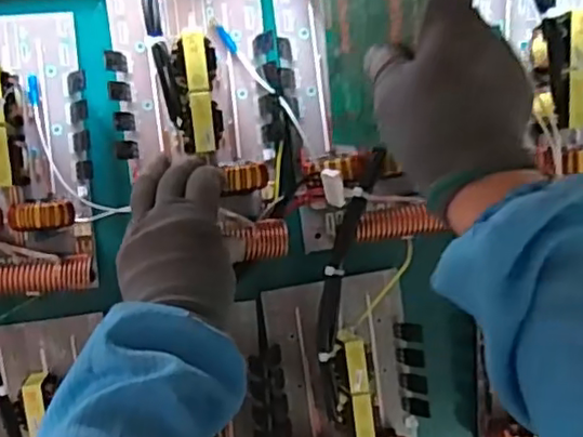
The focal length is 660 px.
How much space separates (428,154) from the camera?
395 mm

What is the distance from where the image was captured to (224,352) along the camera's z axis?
0.393 metres

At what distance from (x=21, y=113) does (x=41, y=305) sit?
0.531 feet

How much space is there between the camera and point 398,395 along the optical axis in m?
0.616

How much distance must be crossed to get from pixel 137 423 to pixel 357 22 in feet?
1.061

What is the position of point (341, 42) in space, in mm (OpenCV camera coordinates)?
(33, -128, 525)

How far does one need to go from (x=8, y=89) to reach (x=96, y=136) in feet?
0.271

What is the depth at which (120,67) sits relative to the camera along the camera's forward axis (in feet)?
1.799

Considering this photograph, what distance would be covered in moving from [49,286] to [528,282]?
1.130 feet

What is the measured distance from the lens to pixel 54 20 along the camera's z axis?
1.800ft

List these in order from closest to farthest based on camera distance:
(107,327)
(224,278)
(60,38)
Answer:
1. (107,327)
2. (224,278)
3. (60,38)

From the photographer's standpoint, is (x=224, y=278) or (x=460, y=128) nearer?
(x=460, y=128)

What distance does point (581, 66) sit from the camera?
587 millimetres

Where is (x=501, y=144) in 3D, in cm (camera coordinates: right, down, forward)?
(11.0, -3.8, 38.8)

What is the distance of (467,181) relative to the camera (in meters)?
0.386

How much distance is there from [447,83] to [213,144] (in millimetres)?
194

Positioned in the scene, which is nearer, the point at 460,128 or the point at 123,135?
the point at 460,128

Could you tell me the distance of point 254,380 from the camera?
23.07 inches

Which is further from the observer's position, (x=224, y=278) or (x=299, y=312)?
(x=299, y=312)

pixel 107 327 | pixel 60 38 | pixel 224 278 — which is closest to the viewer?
pixel 107 327

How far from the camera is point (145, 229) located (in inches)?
18.09

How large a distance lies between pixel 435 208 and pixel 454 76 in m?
0.073

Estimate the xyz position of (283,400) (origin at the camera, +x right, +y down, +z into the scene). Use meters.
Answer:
(-0.007, 0.163, 0.581)
